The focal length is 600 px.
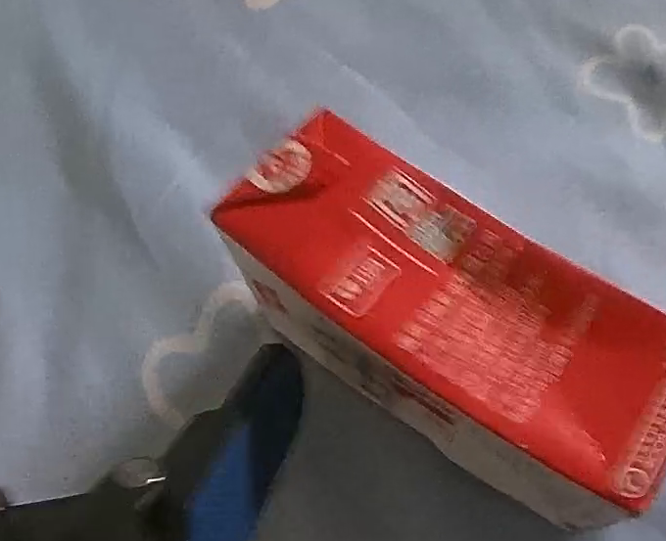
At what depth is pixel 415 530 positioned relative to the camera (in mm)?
80

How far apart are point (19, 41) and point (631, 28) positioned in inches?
6.08

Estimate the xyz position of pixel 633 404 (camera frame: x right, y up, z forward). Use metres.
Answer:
(0.035, -0.017, 0.065)

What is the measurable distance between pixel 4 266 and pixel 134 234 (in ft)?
0.10

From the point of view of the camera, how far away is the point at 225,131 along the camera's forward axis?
0.375 feet

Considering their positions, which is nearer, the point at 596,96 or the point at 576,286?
the point at 576,286

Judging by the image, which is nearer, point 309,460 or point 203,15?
point 309,460

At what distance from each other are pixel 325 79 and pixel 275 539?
8.4 centimetres

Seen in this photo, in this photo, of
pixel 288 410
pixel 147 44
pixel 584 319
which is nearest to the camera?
pixel 584 319

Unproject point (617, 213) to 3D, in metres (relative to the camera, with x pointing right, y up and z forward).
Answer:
(0.047, 0.009, 0.093)

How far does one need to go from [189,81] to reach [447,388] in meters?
0.09

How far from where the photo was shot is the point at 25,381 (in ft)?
0.32

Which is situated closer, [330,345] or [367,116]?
[330,345]

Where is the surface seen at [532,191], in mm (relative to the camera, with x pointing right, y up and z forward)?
(34, 13, 98)

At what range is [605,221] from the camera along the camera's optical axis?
9.3 centimetres

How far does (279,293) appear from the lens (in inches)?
3.30

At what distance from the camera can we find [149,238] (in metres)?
0.11

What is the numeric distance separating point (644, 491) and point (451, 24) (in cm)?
9.7

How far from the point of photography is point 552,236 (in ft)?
0.31

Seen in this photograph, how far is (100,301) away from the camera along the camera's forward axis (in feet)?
0.34

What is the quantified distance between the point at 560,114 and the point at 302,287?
0.199 ft

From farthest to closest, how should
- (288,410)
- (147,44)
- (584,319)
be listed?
(147,44)
(288,410)
(584,319)

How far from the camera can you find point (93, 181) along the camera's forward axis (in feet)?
0.38
